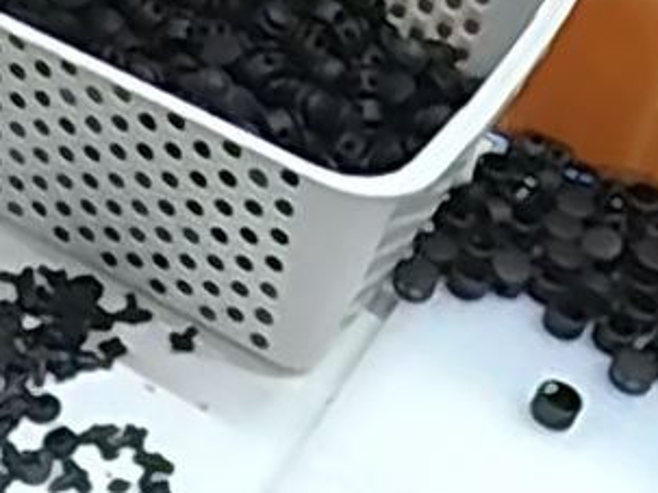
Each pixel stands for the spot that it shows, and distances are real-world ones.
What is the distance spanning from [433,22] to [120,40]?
140 mm

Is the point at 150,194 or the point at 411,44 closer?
the point at 150,194

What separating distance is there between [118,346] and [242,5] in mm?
166

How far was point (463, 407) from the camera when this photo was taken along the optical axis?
1.886ft

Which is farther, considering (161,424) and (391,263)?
(391,263)

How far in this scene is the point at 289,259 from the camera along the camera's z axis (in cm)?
53.6

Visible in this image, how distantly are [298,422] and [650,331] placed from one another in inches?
5.92

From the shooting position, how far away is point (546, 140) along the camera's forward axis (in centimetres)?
70.0

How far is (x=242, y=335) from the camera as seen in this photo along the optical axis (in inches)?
22.59

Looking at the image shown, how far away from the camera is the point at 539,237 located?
63.5cm

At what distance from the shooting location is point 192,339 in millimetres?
586

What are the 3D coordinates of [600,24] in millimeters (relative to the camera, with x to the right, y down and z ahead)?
(117, -97, 667)

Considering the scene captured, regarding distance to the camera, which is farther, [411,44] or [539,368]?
[411,44]

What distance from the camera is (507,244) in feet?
2.060

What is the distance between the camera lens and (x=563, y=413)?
574 millimetres

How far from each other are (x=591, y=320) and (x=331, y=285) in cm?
12.0

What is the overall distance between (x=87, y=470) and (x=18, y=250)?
10.5cm

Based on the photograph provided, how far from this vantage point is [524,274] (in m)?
0.617

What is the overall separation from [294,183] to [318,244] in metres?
0.037

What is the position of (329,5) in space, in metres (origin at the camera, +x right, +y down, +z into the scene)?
(0.000, -0.106, 0.659)

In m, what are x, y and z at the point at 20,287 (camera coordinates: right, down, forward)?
(-0.120, 0.017, 0.581)
